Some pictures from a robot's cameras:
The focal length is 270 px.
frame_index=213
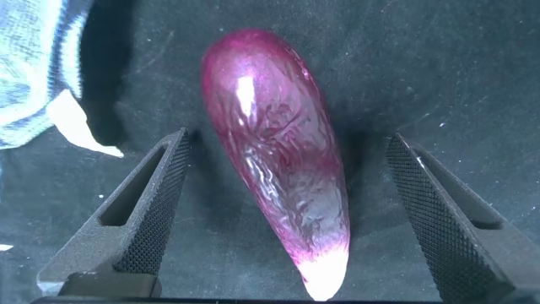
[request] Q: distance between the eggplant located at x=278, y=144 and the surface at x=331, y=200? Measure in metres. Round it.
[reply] 0.04 metres
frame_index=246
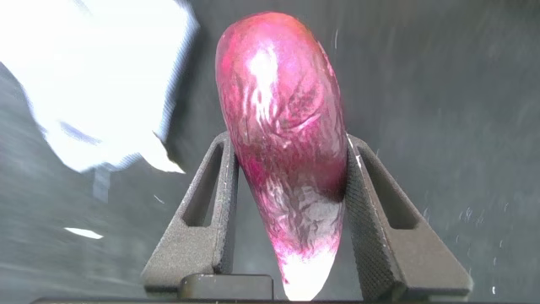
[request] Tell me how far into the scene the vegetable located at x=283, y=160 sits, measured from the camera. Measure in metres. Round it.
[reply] 0.10 metres
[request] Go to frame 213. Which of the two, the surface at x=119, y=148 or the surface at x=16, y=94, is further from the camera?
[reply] the surface at x=119, y=148
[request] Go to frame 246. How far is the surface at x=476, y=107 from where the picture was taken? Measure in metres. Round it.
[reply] 0.20 metres
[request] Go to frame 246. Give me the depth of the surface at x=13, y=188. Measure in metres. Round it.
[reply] 0.22 metres
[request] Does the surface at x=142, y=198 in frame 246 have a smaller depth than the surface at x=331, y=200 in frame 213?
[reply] nope
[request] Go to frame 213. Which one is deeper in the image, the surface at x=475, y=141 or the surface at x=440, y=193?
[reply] the surface at x=475, y=141
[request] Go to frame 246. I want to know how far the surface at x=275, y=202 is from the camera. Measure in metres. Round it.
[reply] 0.11 metres
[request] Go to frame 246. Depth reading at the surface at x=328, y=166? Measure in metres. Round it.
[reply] 0.10 metres
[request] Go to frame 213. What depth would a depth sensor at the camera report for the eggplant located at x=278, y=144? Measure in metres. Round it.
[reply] 0.09 metres
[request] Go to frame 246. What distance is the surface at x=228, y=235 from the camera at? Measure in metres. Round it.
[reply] 0.08 metres
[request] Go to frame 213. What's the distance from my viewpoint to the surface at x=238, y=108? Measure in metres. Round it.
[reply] 0.09 metres
